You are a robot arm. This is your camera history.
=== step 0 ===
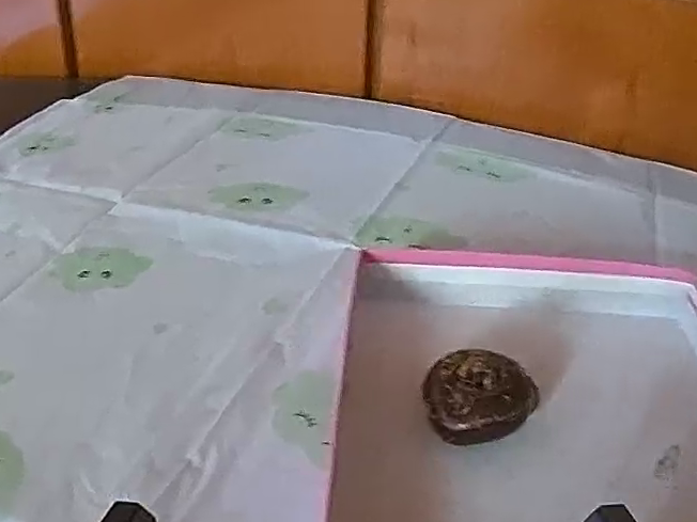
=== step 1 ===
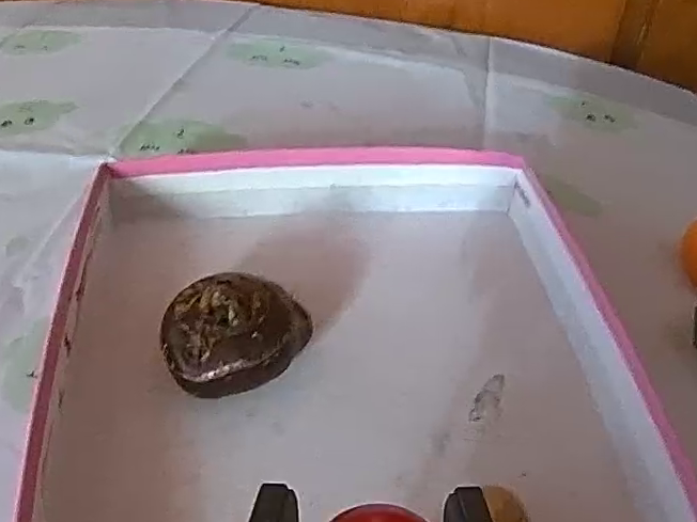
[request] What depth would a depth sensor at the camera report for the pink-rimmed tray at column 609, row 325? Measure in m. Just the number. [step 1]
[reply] 0.222
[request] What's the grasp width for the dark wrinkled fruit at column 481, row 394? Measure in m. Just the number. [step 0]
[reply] 0.048
